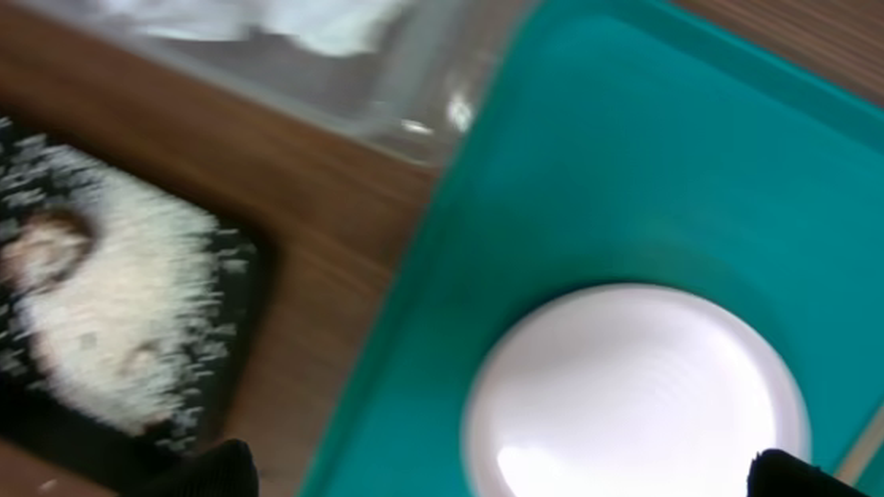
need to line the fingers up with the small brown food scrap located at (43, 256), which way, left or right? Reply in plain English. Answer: Hmm, left.
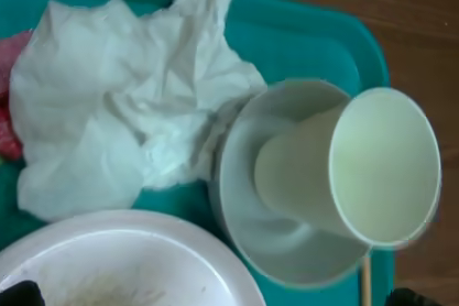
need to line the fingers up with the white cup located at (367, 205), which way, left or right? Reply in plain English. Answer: Hmm, right.
